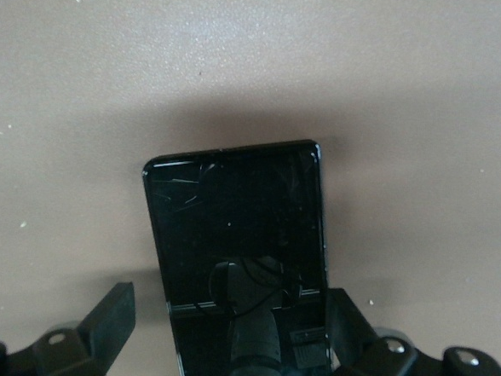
In this image, how far are the gripper's fingertips from the black phone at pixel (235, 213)?
[a] 32 mm
[b] 54 mm
[b]
